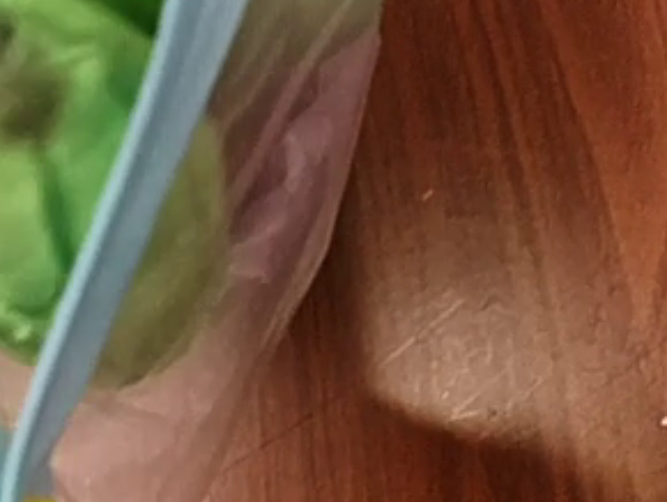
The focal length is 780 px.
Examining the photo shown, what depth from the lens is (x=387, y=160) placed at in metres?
0.202

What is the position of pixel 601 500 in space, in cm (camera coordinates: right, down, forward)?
(7.1, 6.5, 19.1)

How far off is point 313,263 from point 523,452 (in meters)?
0.073

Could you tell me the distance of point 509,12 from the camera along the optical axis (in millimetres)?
204

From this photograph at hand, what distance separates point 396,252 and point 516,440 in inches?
2.28

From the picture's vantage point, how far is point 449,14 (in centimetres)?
20.5

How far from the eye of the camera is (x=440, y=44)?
0.671 feet

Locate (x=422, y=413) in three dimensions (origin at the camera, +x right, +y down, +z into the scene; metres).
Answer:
(0.023, 0.041, 0.196)

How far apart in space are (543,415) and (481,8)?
10.9 cm

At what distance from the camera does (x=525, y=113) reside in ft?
0.662

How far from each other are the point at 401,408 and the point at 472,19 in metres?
0.104

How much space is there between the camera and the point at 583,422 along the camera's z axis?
0.194m

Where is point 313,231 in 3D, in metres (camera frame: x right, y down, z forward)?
(-0.005, -0.005, 0.200)

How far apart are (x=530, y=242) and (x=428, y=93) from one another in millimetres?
47

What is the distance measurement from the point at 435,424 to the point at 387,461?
0.60 inches

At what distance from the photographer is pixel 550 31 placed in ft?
0.667

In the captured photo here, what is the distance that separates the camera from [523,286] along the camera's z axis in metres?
0.198

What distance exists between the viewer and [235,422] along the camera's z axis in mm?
198
